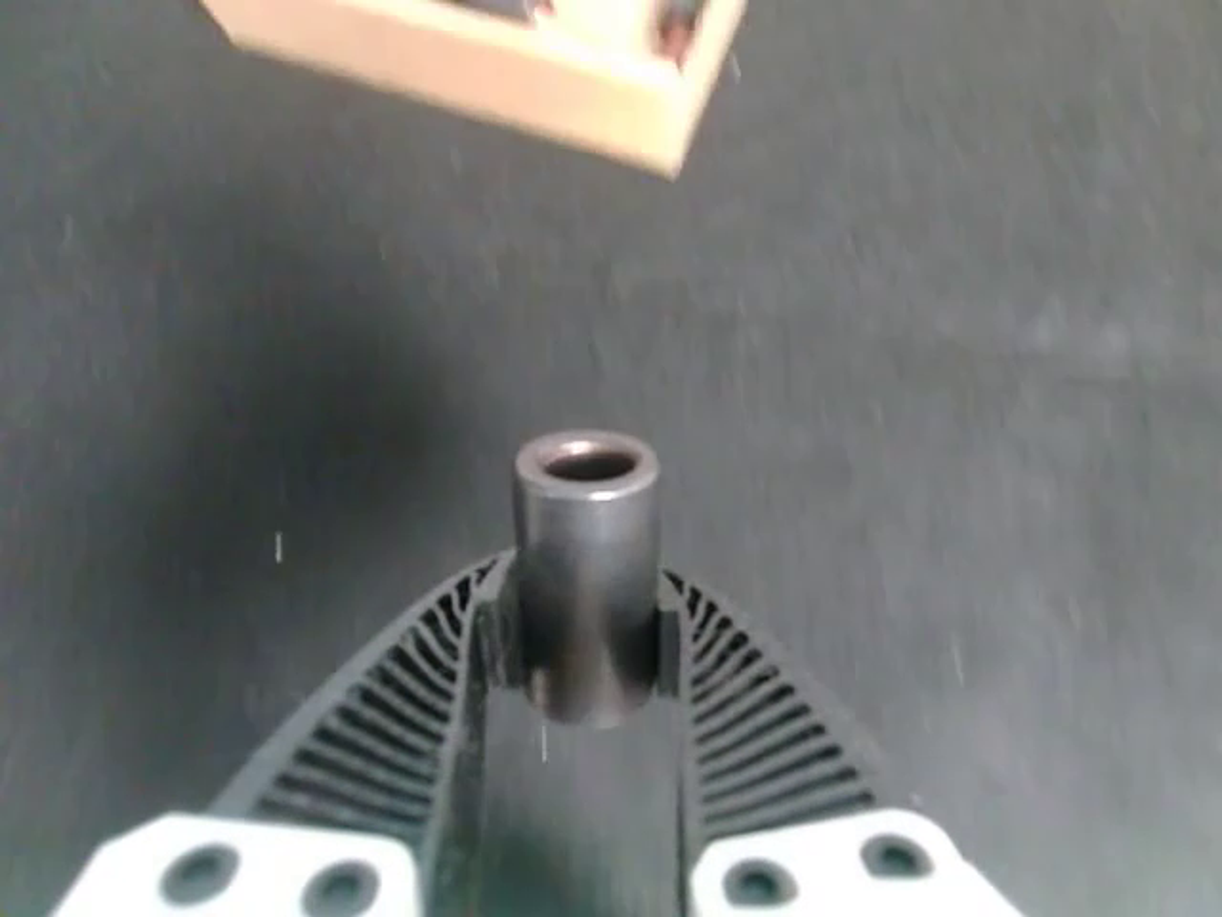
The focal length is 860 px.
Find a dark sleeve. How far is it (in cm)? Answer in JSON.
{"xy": [587, 562], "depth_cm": 11.4}
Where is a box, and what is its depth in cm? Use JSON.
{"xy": [573, 104], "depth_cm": 25.6}
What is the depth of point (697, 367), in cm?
25.7
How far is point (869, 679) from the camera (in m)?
0.231
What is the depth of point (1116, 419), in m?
0.247
